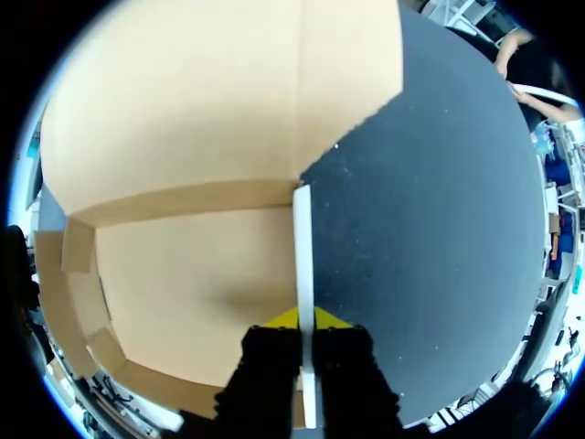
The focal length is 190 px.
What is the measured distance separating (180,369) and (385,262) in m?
0.186

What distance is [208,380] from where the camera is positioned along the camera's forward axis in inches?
4.24

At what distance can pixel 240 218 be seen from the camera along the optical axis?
106mm

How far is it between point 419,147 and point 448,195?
0.043 m

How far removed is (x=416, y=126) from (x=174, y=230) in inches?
7.55

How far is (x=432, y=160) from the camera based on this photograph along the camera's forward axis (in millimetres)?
116

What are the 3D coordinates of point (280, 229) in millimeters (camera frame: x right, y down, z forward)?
(-14, -3, 108)

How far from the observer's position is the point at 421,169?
0.116 m

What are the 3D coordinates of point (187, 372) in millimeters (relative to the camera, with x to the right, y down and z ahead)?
(-99, 116, 107)

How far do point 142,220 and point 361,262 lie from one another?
155mm

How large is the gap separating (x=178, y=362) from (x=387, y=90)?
27.8 cm

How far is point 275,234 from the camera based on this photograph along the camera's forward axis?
108 mm

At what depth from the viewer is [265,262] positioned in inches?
4.25

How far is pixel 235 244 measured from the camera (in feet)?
0.350

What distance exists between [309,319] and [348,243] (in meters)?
0.054

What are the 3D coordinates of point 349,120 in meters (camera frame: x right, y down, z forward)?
(0.028, -0.074, 0.106)

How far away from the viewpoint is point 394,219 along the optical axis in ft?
0.378

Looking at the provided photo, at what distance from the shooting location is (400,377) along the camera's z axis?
0.120m
